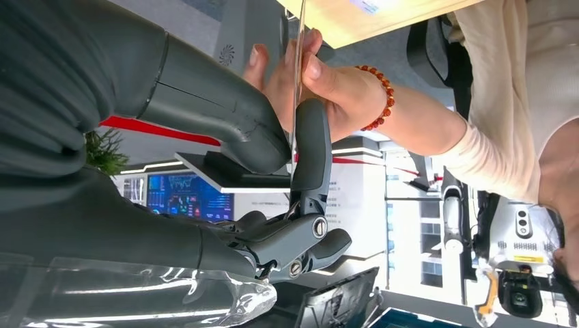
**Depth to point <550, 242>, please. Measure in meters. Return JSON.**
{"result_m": 1.387}

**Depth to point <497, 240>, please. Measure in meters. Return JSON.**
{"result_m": 1.490}

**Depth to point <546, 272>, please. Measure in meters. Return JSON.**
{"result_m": 1.383}

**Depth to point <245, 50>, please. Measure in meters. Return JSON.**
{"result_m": 1.183}

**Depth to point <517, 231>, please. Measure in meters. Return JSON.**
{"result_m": 1.458}

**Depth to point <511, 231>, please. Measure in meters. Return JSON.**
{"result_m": 1.470}

